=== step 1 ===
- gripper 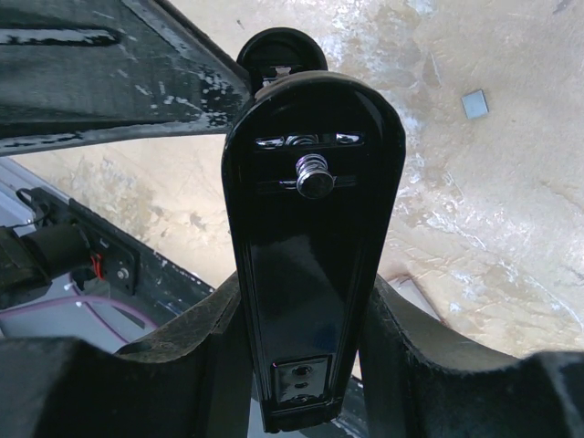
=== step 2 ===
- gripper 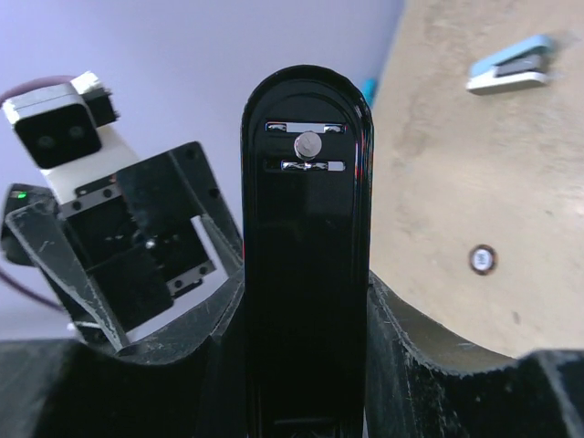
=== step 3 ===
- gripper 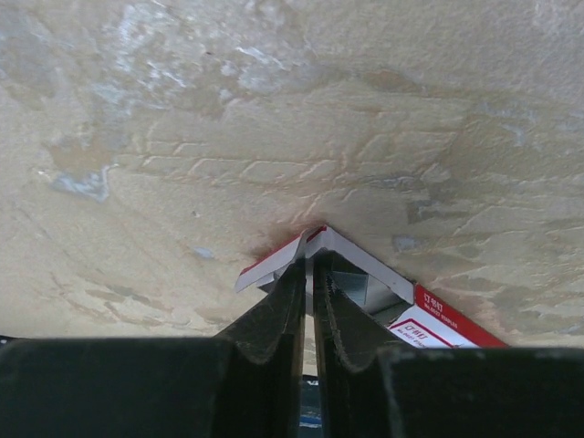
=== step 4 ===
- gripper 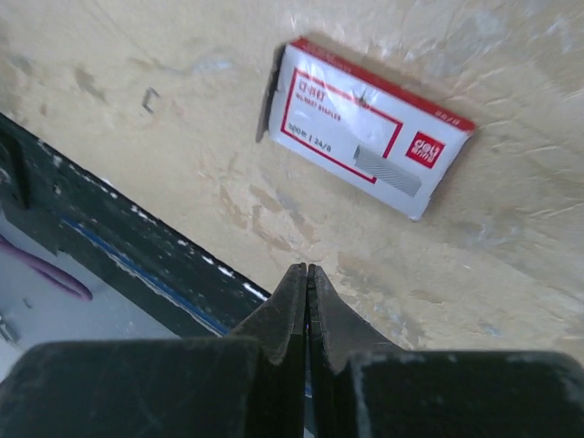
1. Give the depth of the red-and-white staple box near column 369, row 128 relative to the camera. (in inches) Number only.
5.3
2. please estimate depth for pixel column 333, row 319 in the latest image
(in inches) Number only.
3.6
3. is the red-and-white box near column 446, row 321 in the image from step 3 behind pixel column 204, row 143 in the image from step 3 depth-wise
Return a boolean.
True
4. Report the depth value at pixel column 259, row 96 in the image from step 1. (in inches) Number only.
2.9
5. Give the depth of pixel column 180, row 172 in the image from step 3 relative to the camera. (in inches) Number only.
4.9
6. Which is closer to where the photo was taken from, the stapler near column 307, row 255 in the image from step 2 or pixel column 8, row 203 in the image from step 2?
stapler near column 307, row 255 in the image from step 2
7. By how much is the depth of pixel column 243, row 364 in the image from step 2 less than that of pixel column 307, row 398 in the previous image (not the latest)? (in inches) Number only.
5.6
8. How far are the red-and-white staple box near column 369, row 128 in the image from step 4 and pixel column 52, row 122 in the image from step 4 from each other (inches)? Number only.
8.8
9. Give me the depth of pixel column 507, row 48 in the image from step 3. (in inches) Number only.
3.2
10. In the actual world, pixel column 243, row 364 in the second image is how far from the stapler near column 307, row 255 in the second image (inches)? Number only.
1.3
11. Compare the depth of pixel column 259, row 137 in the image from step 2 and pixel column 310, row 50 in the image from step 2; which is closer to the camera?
pixel column 259, row 137 in the image from step 2
